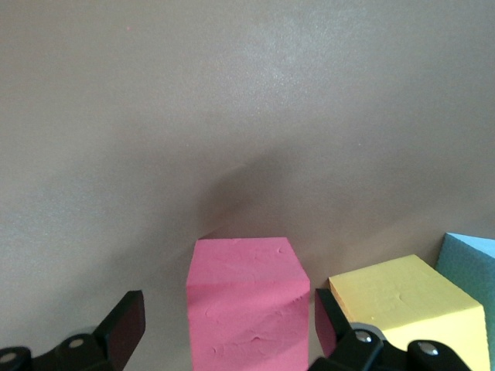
Input: How much farther forward along the gripper's axis is the light blue block @ (466, 260) than the fingertips? Reply in plain English.
Output: The remaining forward travel before the fingers are even with the light blue block @ (466, 260) is 0.023 m.
Input: what's the forward distance to the yellow block @ (401, 297) from the fingertips along the gripper's axis
Reply in plain English.
Output: The forward offset of the yellow block @ (401, 297) from the gripper's fingertips along the gripper's axis is 0.011 m.
Input: Left or right: which way must the jaws travel to line up with the light blue block @ (466, 260)? Reply in plain English.
Output: The side of the gripper that the light blue block @ (466, 260) is on is the right.
Input: I want to know how far the pink block @ (248, 284) is from the camera. Reply in plain English.
Output: The camera's distance to the pink block @ (248, 284) comes out to 0.138 m.
